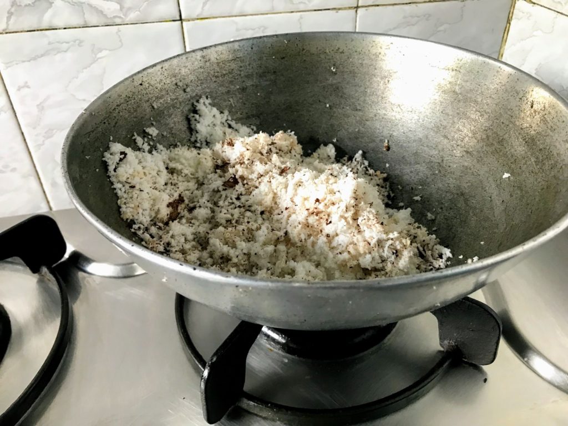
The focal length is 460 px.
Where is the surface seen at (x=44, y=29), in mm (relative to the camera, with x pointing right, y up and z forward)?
(-320, 244, 608)

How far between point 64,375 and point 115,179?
0.22 metres

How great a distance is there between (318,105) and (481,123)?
0.22 metres

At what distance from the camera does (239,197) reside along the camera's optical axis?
0.59m

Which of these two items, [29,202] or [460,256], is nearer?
[460,256]

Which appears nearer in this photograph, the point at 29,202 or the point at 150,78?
the point at 150,78

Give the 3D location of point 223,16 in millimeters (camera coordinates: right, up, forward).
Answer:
(-86, 280, 649)

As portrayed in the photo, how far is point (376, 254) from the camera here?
507 mm

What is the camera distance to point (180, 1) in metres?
0.63

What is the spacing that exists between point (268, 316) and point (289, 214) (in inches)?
8.8

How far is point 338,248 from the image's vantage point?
509 millimetres

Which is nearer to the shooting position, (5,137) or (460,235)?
(460,235)

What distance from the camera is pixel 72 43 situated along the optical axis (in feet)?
2.05

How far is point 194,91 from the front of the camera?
23.8 inches

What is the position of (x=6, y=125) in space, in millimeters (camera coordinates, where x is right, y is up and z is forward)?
(-403, 127, 662)

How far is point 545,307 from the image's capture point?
559 mm

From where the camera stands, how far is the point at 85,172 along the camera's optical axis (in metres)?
0.46

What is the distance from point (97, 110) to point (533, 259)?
0.59m

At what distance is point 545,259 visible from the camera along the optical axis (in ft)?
2.07

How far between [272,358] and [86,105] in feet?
1.51

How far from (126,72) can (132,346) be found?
1.27 feet
